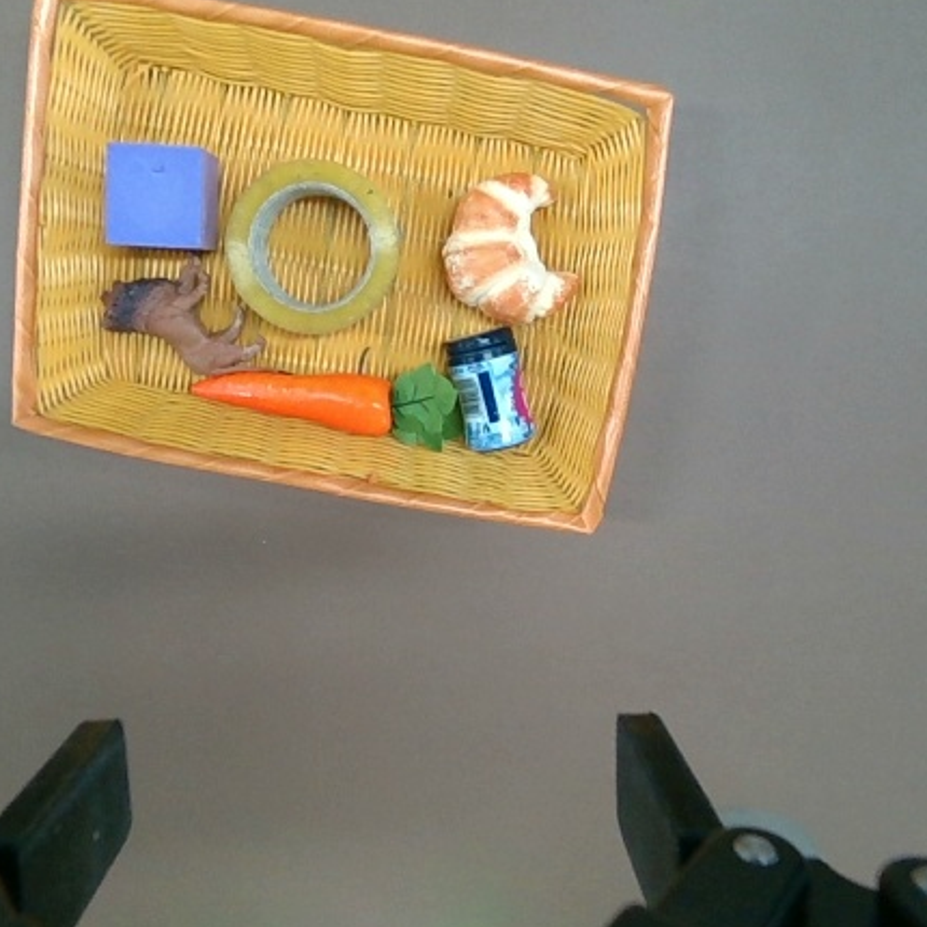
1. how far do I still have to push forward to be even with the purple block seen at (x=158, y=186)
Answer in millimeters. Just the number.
377
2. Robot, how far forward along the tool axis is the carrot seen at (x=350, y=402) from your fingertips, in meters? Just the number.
0.416
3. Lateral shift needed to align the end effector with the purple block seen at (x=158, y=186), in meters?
left by 0.155
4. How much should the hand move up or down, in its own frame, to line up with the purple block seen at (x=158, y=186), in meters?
up by 0.167
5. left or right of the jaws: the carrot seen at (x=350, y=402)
left
